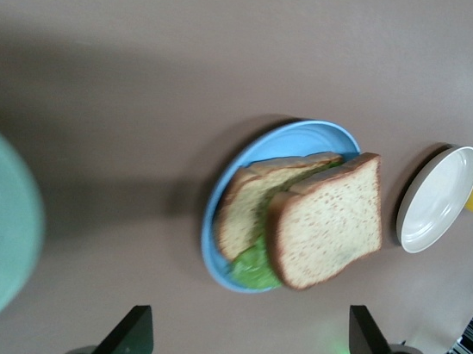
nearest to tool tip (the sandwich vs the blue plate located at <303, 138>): The sandwich.
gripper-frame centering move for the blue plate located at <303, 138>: 4.0 cm to the right, 9.4 cm up.
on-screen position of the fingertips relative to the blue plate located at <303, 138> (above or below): Below.
